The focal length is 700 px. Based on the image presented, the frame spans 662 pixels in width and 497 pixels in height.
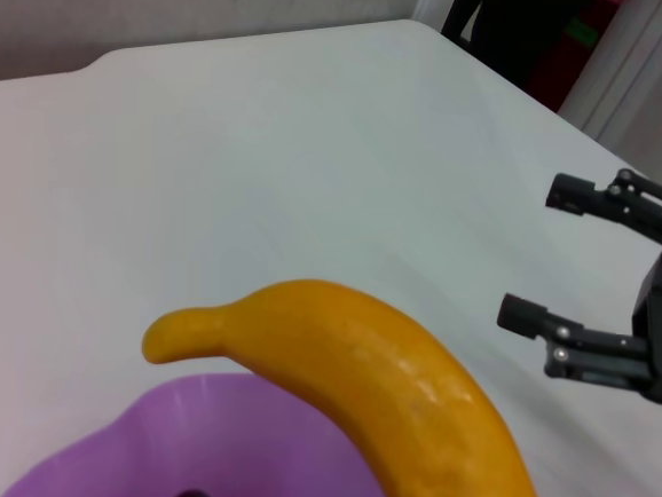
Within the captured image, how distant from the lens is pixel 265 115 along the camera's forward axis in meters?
0.53

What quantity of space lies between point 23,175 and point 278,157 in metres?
0.17

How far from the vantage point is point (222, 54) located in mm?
581

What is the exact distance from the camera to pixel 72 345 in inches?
13.29

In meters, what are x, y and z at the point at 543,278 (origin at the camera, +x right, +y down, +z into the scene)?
(0.147, 0.021, 0.488)

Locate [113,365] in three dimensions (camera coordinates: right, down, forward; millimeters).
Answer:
(-105, 57, 336)

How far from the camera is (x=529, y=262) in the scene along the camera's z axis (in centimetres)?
49.7

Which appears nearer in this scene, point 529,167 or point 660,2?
point 529,167

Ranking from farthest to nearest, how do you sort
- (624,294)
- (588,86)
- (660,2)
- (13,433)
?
1. (588,86)
2. (660,2)
3. (624,294)
4. (13,433)

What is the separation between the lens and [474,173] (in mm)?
563

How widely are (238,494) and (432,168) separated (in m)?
0.32

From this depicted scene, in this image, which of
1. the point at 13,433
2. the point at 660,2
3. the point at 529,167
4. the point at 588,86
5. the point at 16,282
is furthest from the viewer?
the point at 588,86

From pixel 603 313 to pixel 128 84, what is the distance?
370 mm

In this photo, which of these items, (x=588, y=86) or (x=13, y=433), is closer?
(x=13, y=433)

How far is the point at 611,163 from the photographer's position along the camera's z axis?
0.65 metres

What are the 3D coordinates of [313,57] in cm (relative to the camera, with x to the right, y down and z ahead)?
(-1.6, -17.0, 62.0)

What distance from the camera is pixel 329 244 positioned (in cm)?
44.8

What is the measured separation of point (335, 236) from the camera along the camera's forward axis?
0.46 metres

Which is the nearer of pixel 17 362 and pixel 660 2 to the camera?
pixel 17 362

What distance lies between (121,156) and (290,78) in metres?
0.19

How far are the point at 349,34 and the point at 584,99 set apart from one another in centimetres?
90.4

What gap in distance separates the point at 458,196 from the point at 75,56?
12.06 inches

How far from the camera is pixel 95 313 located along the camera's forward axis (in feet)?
1.17
